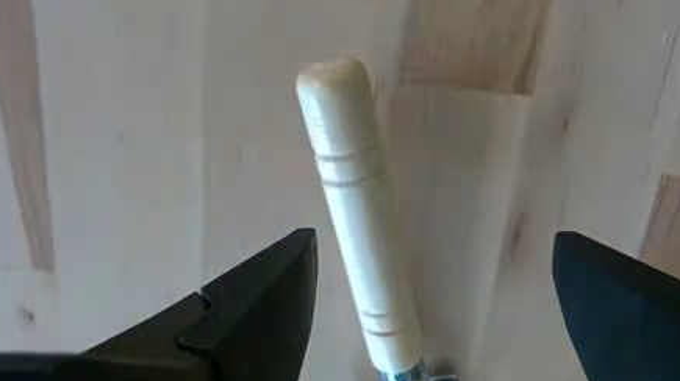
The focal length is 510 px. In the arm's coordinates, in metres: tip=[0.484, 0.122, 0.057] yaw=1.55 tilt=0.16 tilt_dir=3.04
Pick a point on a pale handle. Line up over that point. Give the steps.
Pale handle: pixel (355, 231)
Where the gripper would land: (423, 213)
Gap right in the picture ≈ -0.018 m
Gap up in the picture ≈ 0.002 m
Picture right, in the arm's axes = (cos(yaw), sin(yaw)) = (cos(1.55), sin(1.55)) = (0.021, 1.000)
Picture up, in the arm's axes = (-sin(yaw), cos(yaw)) = (-1.000, 0.021)
Move = gap right * picture right + gap up * picture up = -0.018 * (0.021, 1.000) + 0.002 * (-1.000, 0.021) = (-0.002, -0.018) m
Goal = tip + move = (0.484, 0.122) + (-0.002, -0.018) = (0.482, 0.104) m
Length of the move = sqrt((-0.002)^2 + (-0.018)^2) = 0.018 m
Lined up already (within 0.02 m)? 0.018 < 0.02, so yes
